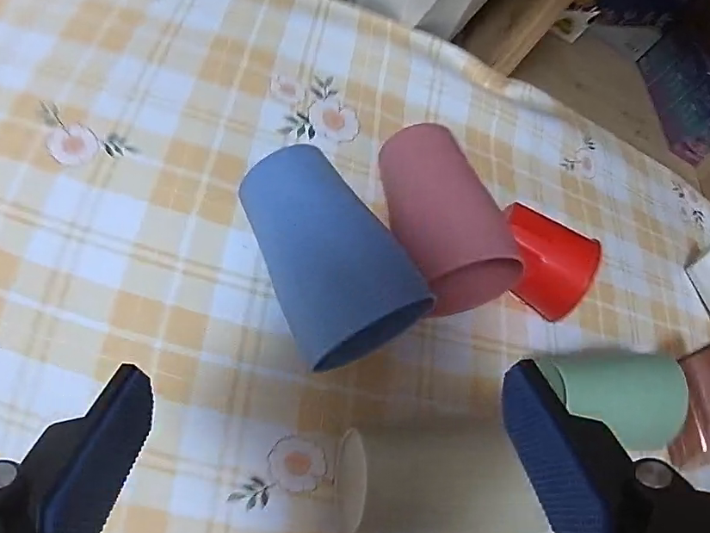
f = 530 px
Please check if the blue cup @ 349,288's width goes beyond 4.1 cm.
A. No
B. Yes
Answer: B. Yes
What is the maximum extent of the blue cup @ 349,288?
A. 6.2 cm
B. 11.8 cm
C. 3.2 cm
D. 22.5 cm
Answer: B. 11.8 cm
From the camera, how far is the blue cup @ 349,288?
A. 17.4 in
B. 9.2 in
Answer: B. 9.2 in
